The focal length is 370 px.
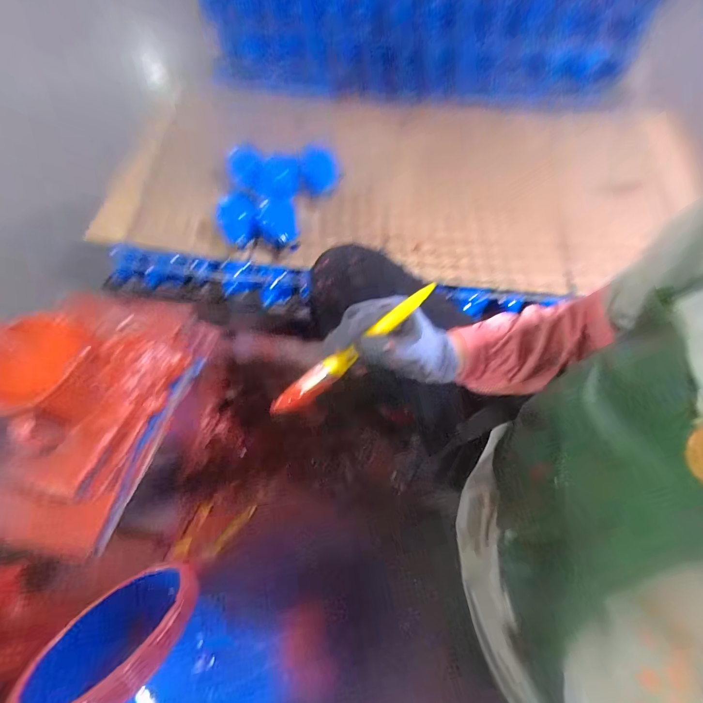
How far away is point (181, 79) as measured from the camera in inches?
18.60

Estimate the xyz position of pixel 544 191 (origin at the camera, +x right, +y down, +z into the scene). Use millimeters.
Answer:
(439, -362, 834)

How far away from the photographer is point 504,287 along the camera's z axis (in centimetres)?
69.9

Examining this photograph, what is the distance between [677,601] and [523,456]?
0.450 ft

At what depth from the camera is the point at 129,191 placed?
2.434ft

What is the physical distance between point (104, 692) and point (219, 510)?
65.5 cm

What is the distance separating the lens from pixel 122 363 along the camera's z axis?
0.518m

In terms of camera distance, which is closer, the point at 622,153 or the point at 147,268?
the point at 147,268

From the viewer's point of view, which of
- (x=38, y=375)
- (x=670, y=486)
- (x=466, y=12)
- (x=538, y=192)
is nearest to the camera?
(x=670, y=486)

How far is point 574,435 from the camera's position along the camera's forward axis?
266 mm

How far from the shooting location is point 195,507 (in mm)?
730

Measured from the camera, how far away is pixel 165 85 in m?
0.481

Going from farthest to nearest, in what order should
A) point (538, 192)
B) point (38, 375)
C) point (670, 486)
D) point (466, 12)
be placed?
point (538, 192) > point (466, 12) > point (38, 375) > point (670, 486)

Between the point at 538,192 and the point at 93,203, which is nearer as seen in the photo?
the point at 93,203

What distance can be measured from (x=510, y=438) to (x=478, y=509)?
2.83 inches

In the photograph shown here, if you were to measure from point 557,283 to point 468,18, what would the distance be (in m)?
0.544

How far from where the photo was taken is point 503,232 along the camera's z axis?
0.759m

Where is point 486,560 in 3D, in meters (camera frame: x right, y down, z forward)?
(0.114, 0.176, 0.308)

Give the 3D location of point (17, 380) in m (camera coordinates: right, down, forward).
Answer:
(-0.433, 0.037, 0.476)

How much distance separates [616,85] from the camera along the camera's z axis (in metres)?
0.925

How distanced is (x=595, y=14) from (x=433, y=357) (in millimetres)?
1030

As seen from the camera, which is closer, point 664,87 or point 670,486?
point 670,486

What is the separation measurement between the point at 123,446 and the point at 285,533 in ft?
1.063
